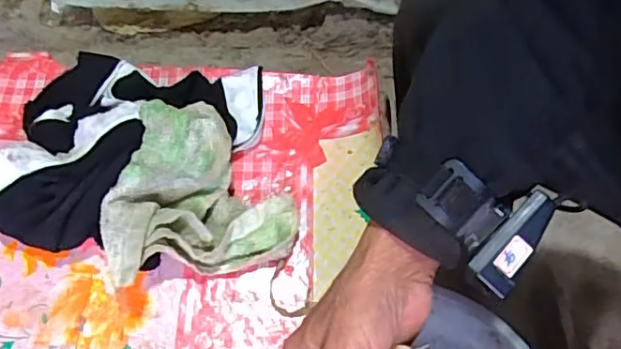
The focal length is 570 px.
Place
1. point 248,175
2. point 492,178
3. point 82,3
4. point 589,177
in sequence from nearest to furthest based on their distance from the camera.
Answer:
1. point 492,178
2. point 589,177
3. point 248,175
4. point 82,3

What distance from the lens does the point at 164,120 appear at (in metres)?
0.42

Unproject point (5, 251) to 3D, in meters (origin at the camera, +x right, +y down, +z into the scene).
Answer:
(-0.243, 0.062, 0.455)

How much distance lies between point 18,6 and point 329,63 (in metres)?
0.54

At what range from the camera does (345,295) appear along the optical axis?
12.97 inches

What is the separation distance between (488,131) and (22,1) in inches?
36.18

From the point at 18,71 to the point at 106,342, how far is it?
277 millimetres

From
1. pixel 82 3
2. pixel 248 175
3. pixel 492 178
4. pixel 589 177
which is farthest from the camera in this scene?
pixel 82 3

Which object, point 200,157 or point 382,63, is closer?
point 200,157

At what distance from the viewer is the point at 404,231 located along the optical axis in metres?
0.34

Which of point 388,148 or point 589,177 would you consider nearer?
point 388,148

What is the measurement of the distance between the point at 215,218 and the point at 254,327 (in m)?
0.09

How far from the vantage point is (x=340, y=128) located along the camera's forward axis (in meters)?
0.51

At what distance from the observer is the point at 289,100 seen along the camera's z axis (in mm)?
525

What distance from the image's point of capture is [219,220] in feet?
1.52

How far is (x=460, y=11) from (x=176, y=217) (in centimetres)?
25.0

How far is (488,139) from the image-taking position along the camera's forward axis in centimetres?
33.5

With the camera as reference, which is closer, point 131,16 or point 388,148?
point 388,148

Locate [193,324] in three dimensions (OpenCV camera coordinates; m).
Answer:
(-0.089, 0.114, 0.435)

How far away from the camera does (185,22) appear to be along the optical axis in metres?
0.96

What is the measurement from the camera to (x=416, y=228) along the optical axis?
33.9 cm

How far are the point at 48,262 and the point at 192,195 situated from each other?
125mm

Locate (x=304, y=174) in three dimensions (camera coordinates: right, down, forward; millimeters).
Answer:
(-5, 0, 495)
